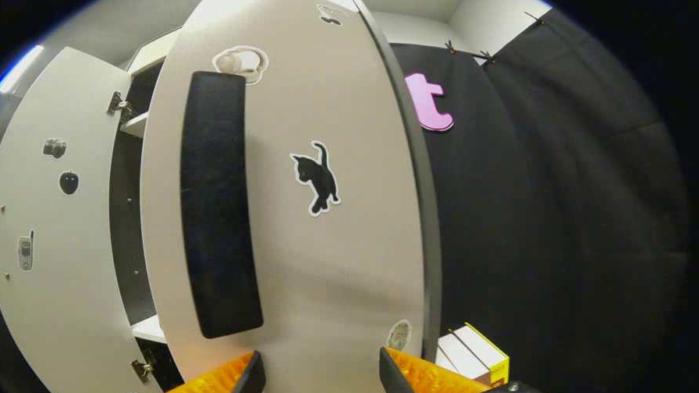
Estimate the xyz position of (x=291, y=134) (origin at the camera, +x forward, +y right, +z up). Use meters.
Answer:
(0.157, -0.037, 0.047)

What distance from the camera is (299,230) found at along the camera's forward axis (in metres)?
0.149

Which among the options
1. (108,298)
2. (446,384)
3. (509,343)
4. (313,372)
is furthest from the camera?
(509,343)

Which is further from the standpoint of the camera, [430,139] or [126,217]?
[430,139]

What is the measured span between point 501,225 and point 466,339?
0.424m

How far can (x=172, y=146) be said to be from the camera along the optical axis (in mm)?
106

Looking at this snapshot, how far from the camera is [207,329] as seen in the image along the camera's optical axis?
9.6cm

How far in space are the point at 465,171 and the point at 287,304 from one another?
0.690 m

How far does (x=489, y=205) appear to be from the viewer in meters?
0.660

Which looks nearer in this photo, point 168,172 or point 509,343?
point 168,172

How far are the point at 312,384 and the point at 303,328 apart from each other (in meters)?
0.055

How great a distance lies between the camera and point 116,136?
0.328 m

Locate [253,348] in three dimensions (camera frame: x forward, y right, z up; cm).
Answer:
(11.4, -5.5, -10.1)

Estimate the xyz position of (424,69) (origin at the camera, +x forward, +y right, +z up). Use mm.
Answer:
(802, 295, 550)

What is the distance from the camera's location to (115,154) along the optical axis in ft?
1.075

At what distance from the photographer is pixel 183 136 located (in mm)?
110

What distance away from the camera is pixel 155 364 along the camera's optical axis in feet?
0.892

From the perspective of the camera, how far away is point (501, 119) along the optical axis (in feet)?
2.391

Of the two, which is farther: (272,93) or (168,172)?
(272,93)

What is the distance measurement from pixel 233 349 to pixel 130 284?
422mm

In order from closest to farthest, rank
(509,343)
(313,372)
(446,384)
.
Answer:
(446,384), (313,372), (509,343)

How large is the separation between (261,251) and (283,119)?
0.097 m

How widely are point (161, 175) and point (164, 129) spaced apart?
0.030 metres
